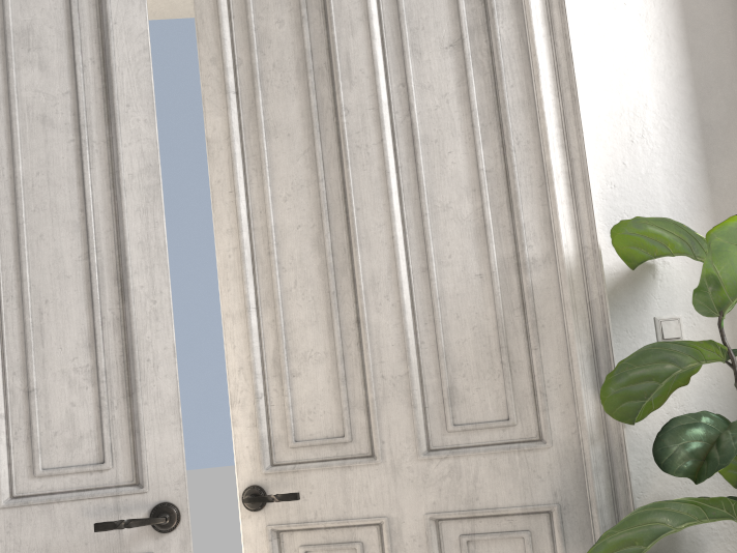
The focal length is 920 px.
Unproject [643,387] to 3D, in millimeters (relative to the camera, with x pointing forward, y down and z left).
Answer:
(2380, 288, -710)

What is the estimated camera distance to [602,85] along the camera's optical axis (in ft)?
8.84

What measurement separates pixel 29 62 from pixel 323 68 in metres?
0.87

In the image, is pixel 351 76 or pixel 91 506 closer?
pixel 91 506

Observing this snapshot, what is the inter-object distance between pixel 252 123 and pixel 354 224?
491mm

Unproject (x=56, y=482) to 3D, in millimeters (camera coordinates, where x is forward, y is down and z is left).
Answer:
(2354, 537, 816)

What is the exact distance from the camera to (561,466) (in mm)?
2523

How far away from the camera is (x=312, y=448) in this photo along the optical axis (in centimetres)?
274

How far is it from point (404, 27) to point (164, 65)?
3917 centimetres

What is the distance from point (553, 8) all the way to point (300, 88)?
0.79 metres

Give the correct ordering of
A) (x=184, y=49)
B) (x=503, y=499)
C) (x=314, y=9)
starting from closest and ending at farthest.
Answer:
1. (x=503, y=499)
2. (x=314, y=9)
3. (x=184, y=49)

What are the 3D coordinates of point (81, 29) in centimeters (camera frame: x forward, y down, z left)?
(258, -69, 80)

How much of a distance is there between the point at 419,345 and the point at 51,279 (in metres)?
1.05

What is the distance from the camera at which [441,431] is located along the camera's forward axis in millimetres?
2645

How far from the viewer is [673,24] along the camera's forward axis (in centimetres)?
276

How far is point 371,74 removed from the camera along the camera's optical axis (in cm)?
283

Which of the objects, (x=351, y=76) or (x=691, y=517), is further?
(x=351, y=76)

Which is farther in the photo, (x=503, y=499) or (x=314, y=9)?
(x=314, y=9)

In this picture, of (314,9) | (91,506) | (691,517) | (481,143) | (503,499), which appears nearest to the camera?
(691,517)

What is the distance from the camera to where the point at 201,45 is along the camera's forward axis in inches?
118

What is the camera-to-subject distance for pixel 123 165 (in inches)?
98.6

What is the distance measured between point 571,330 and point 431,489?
60 cm

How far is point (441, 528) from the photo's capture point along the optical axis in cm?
261
